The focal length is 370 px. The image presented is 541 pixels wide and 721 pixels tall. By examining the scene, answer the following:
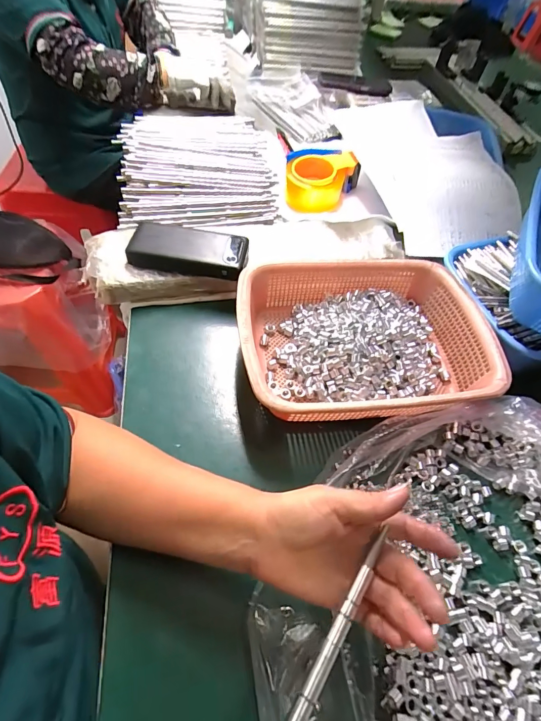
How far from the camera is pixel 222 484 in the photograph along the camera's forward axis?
12.04 inches

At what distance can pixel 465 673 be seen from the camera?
309 millimetres

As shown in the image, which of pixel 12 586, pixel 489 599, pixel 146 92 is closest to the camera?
pixel 12 586

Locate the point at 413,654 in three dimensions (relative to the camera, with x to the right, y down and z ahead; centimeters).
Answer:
(12.0, 24.6, 31.4)

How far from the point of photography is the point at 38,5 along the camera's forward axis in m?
0.692

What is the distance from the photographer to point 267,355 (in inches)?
18.50

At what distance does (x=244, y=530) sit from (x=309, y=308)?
316mm

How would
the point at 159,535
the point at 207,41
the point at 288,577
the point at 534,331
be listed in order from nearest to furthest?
1. the point at 288,577
2. the point at 159,535
3. the point at 534,331
4. the point at 207,41

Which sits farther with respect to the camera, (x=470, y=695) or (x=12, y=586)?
(x=470, y=695)

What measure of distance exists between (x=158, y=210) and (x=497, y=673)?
25.71 inches

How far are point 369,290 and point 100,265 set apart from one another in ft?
1.176

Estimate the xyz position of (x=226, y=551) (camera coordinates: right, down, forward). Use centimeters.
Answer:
(-3.3, 14.6, 28.5)

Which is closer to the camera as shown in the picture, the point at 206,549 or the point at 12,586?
the point at 12,586

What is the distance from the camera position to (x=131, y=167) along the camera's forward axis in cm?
58.1

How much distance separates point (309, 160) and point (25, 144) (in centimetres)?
73.9

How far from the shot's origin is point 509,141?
2.660 feet

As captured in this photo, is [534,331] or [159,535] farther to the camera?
[534,331]

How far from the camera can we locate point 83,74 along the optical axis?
696 mm

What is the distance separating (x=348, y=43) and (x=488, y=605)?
1161 mm

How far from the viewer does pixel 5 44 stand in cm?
70.7

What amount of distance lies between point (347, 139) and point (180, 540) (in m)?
0.851

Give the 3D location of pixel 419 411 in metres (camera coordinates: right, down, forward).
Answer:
(0.167, 0.057, 0.419)

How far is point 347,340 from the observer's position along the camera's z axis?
455mm
